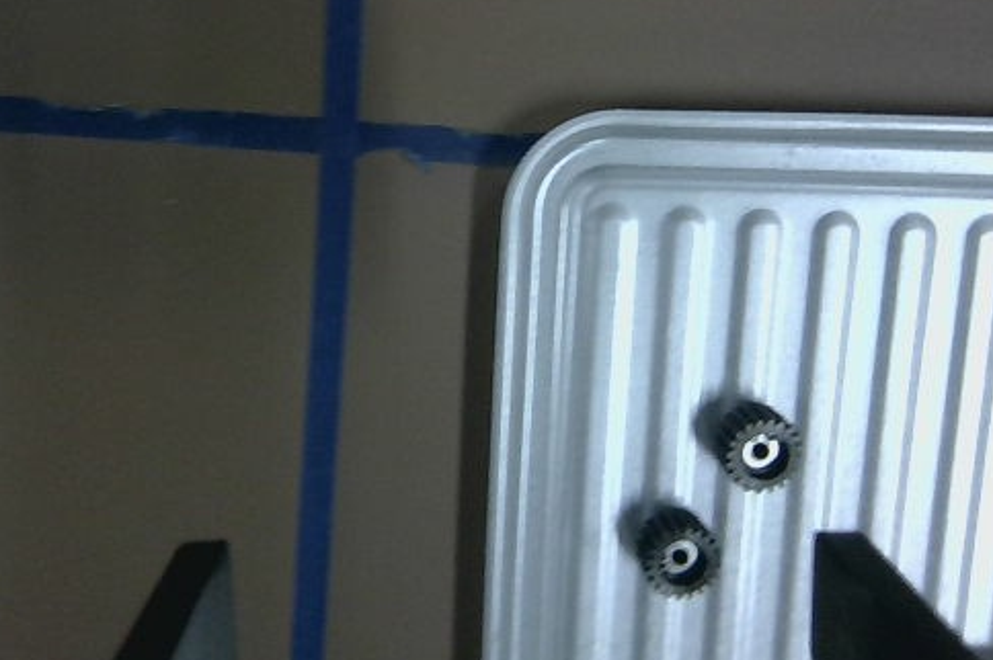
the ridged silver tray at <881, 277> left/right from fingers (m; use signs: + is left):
-0.107
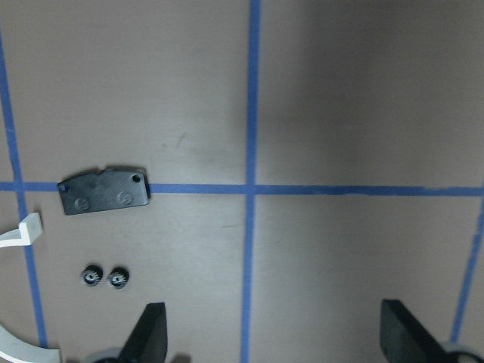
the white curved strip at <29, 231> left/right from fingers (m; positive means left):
0.232
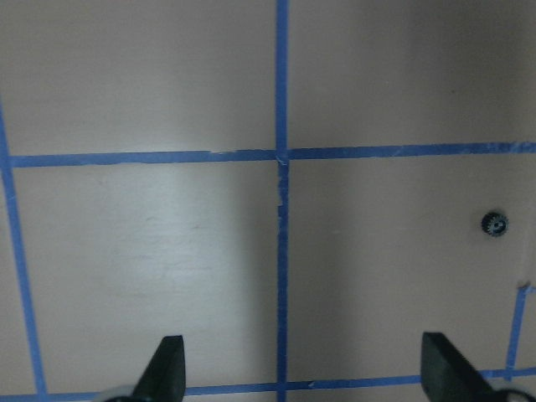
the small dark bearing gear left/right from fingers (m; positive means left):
-0.197
